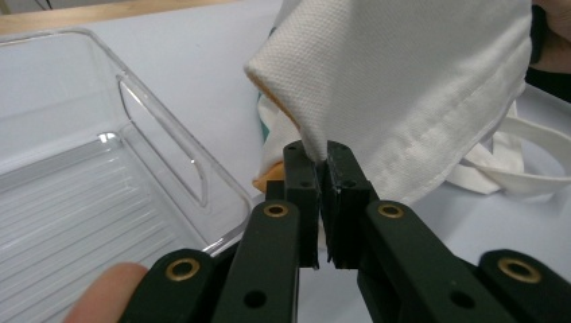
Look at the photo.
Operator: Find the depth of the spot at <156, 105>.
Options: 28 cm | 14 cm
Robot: 14 cm
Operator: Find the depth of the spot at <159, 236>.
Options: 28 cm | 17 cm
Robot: 17 cm
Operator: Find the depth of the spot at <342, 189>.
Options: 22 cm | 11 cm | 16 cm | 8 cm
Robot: 8 cm
